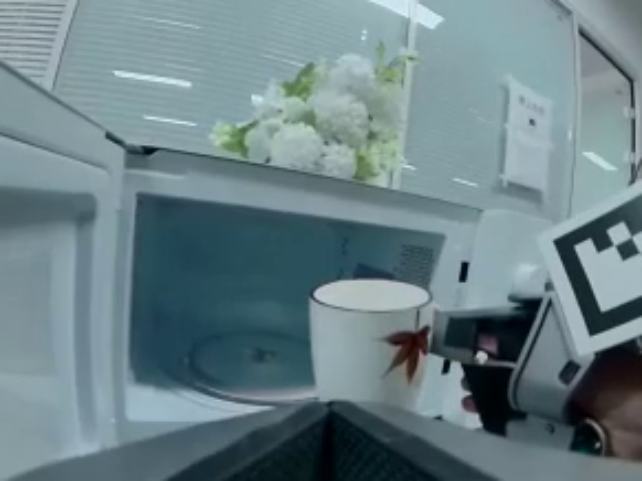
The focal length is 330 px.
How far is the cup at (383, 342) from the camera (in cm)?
18.3
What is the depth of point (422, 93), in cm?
109.6
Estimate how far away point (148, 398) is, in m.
0.259
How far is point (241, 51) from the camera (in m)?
0.880
